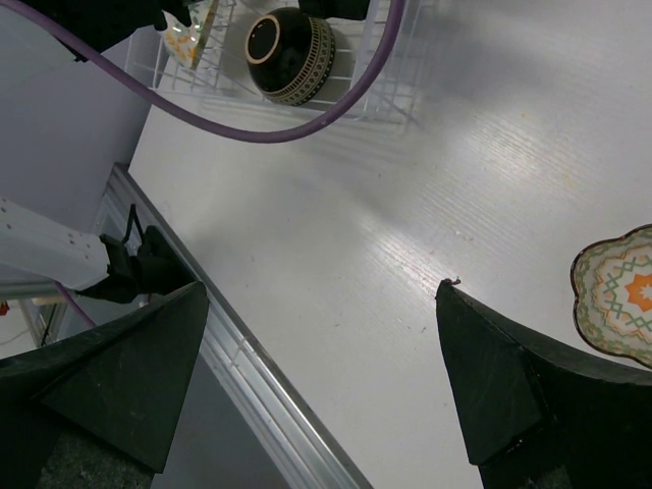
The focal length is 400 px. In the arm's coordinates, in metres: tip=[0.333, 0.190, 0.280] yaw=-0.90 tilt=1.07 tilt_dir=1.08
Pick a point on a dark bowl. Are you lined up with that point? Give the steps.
Dark bowl: pixel (290, 45)
Where the gripper would land, going straight down: (506, 277)
Gap right in the picture ≈ -0.188 m
Gap up in the picture ≈ 0.245 m
Picture right, in the arm's axes = (cos(yaw), sin(yaw)) = (cos(-0.90), sin(-0.90)) = (0.622, -0.783)
Picture up, in the arm's axes = (-sin(yaw), cos(yaw)) = (0.783, 0.622)
Move = gap right × picture right + gap up × picture up = -0.188 × (0.622, -0.783) + 0.245 × (0.783, 0.622) = (0.075, 0.300) m
Goal = tip + move = (0.333, 0.190) + (0.075, 0.300) = (0.408, 0.490) m
Length of the move = √(0.075² + 0.300²) = 0.309 m
Lined up (within 0.02 m)? 0.309 ≥ 0.02, so no
